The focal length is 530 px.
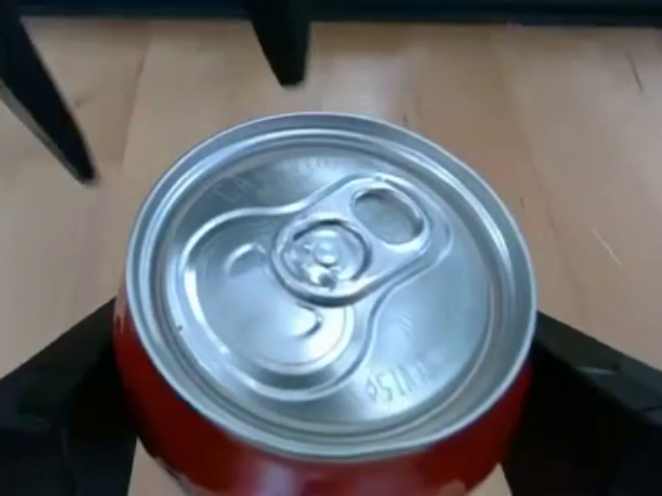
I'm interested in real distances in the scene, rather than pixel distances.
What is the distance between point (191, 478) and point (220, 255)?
0.103ft

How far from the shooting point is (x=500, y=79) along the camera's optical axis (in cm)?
28.8

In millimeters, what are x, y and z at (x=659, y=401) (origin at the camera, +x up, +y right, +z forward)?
(-18, 38, 68)

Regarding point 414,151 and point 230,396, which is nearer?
point 230,396

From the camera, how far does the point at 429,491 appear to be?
7.3 centimetres

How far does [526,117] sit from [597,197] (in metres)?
0.053

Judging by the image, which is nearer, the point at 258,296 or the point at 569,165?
the point at 258,296

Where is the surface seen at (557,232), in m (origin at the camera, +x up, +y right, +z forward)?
(0.007, 0.092, 0.235)

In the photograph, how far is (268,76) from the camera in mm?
273

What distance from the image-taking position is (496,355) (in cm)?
7.5

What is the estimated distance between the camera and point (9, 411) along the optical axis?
0.058 metres

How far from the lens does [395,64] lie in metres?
0.287

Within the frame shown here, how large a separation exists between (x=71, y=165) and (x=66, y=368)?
0.287 ft

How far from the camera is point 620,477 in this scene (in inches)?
2.75

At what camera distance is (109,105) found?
0.250 metres

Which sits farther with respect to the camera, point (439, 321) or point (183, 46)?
point (183, 46)

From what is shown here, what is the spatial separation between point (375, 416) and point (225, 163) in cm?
4.4

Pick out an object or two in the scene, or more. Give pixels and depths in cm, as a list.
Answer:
- red Fanta can (329, 294): 7.3 cm
